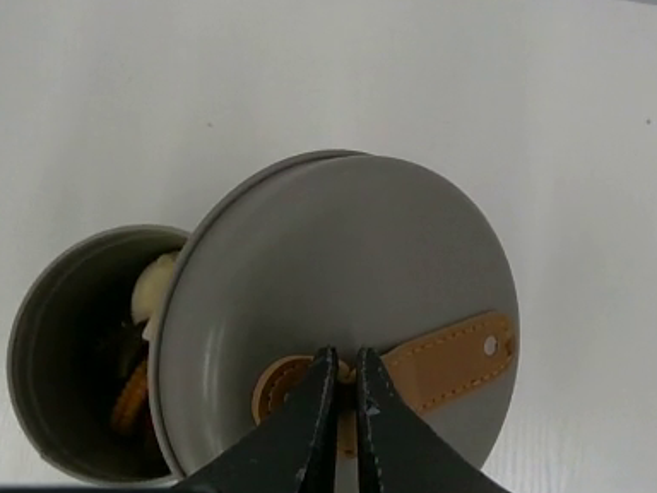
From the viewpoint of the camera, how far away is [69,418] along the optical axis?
29.3 cm

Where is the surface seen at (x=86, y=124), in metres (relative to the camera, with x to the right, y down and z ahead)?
(-0.160, -0.081, 0.452)

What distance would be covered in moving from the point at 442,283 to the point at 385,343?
0.072 feet

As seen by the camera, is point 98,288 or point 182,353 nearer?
point 182,353

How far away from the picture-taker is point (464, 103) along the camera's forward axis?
45.1cm

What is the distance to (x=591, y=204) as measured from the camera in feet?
1.433

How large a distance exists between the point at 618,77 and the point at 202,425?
412mm

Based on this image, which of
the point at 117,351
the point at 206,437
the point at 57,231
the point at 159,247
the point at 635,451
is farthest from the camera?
the point at 57,231

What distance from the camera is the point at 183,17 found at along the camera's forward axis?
1.527 feet

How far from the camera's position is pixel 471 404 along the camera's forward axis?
17.1cm

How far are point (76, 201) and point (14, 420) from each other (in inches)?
5.58

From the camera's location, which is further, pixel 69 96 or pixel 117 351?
pixel 69 96

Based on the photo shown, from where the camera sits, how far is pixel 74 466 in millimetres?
266

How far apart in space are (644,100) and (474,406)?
0.359m

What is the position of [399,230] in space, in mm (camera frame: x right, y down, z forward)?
(17, -4, 162)

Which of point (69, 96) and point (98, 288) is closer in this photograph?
point (98, 288)

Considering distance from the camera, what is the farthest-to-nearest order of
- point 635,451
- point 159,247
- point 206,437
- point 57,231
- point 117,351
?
point 57,231
point 635,451
point 117,351
point 159,247
point 206,437

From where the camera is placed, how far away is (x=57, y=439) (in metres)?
0.275

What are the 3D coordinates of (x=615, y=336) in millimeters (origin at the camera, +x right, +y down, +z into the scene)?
(185, 58, 421)

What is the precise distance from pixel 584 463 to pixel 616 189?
0.179 m

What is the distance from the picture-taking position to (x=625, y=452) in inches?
16.05

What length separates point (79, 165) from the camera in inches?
17.59

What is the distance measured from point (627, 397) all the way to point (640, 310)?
57 mm
